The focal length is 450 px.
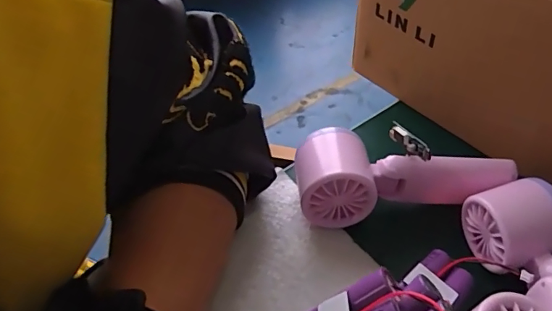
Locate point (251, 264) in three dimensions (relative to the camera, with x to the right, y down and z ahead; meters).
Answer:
(-0.015, 0.073, 0.319)

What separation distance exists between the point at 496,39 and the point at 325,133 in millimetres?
144

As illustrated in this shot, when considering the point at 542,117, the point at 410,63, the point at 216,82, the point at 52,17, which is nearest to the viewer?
the point at 52,17

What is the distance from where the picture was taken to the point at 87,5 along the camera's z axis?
0.709 feet

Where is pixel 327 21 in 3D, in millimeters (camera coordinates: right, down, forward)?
(212, -548, 1778)

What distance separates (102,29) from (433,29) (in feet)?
0.82

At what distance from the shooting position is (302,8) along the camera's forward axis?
6.171 ft

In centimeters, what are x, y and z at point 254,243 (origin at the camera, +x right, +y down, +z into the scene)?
(-1.4, 6.1, 33.1)

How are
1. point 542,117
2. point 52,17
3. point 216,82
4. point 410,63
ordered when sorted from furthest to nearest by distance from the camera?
point 410,63
point 542,117
point 216,82
point 52,17

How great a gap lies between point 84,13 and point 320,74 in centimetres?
145.4

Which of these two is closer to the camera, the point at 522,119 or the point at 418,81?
the point at 522,119

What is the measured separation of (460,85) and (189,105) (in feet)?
0.73

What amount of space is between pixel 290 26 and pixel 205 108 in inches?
64.44

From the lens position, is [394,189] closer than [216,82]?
No

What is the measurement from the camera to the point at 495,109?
33.9cm

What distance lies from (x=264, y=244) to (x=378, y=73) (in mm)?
205

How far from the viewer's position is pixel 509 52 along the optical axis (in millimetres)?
303

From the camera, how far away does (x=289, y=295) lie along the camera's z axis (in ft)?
0.98

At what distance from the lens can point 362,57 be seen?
1.430 feet

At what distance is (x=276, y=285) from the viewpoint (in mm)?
307

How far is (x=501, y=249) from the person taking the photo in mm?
285

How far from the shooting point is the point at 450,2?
0.32m
